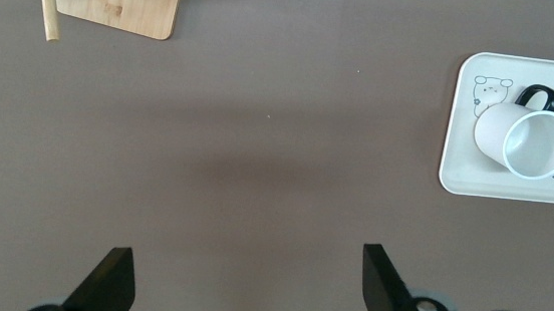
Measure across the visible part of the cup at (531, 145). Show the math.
True size ~ 11.5 cm
Edges: (509, 104), (547, 175)
Apparent size = sqrt((547 - 509)**2 + (175 - 104)**2) = 81 px
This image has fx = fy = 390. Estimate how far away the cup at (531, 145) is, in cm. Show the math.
Depth = focal length * true size / apparent size = 390 * 11.5 / 81 = 55.4 cm
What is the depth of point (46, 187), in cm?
57.9
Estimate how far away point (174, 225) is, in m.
0.599
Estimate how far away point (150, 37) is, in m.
0.534
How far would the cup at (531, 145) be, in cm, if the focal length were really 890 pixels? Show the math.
Depth = focal length * true size / apparent size = 890 * 11.5 / 81 = 126.4 cm
